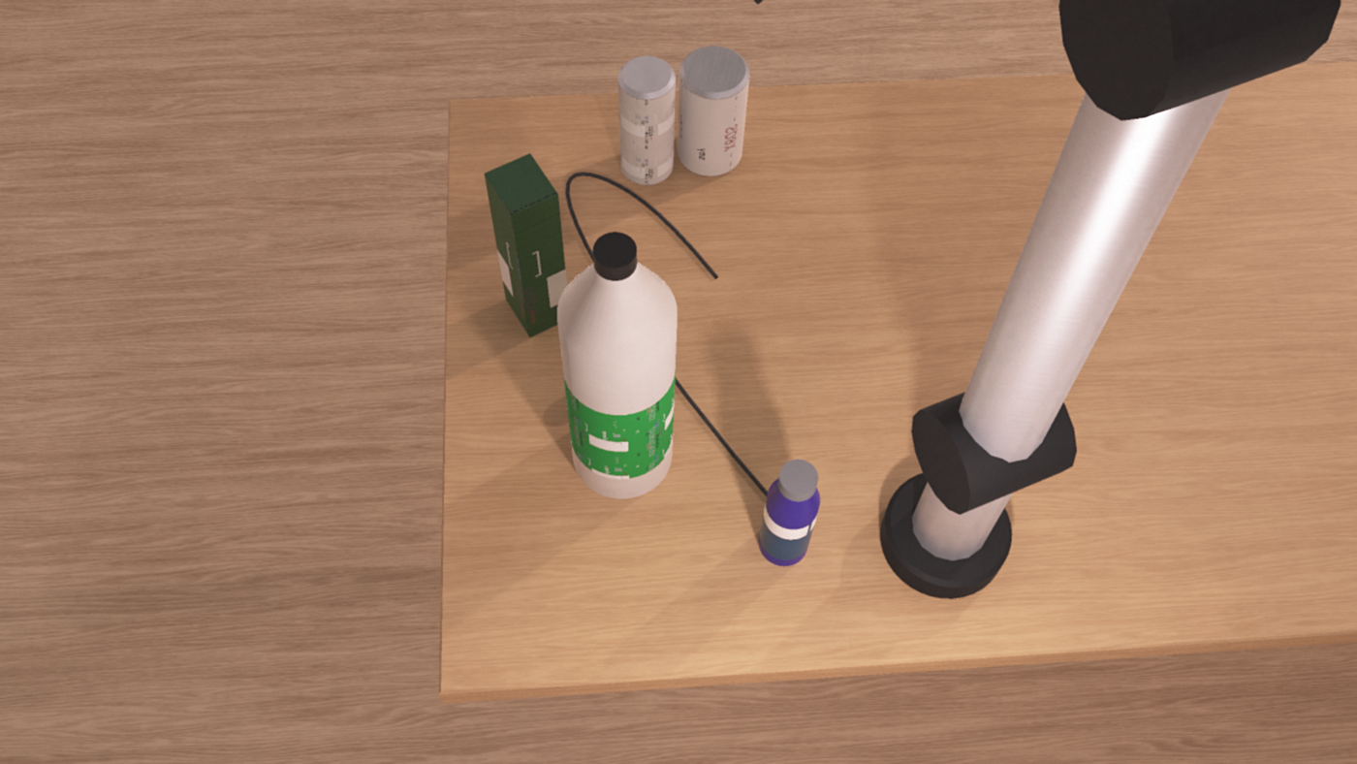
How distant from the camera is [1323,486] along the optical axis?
3.792 feet

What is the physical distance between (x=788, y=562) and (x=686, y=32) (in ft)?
4.440

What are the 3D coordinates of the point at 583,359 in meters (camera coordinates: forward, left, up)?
(0.941, 0.068, 0.016)

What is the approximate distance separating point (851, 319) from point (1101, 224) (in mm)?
549

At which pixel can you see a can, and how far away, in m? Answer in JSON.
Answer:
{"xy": [711, 110], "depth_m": 1.221}

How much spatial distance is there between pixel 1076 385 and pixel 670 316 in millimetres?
455

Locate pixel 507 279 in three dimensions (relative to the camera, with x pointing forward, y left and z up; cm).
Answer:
(118.4, 15.5, 9.3)

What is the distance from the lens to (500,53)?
2.193 meters

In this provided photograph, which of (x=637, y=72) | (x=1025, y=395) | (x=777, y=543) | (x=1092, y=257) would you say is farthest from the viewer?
(x=637, y=72)

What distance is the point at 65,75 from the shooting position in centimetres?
215.0

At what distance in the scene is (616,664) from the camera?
1063 mm

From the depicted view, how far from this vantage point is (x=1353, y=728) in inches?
65.33

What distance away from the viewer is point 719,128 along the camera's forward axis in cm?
124.5

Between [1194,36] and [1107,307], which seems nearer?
[1194,36]

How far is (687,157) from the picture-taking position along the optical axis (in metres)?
1.296

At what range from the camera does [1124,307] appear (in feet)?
4.084

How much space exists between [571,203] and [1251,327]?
0.663 metres

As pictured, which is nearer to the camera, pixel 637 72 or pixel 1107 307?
pixel 1107 307
